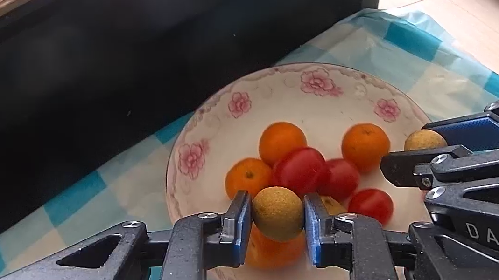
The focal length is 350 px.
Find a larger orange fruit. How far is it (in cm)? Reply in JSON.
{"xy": [366, 142], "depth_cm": 22.2}
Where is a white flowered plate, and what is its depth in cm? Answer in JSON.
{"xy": [324, 98], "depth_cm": 27.0}
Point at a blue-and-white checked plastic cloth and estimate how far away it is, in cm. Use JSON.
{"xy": [410, 52], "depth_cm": 31.9}
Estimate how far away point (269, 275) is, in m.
0.185
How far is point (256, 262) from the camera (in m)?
0.176
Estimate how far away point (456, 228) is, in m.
0.094
